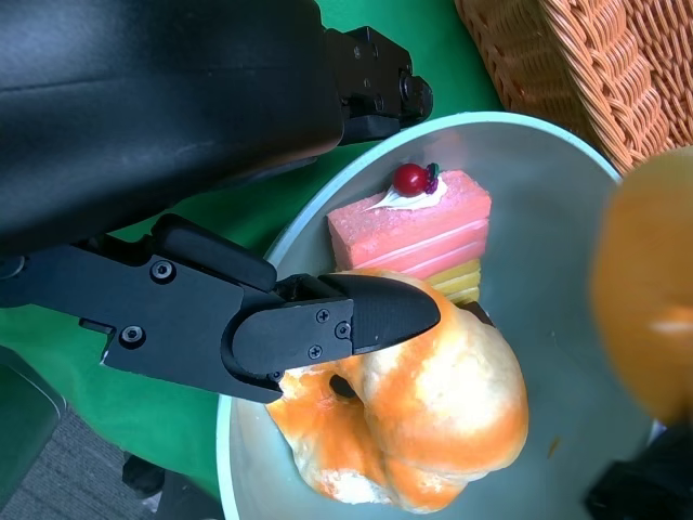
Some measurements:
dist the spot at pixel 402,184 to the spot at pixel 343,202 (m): 0.023
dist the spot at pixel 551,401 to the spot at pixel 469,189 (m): 0.132
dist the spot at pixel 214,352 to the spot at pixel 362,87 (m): 0.091
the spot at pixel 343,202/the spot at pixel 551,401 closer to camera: spot at pixel 343,202
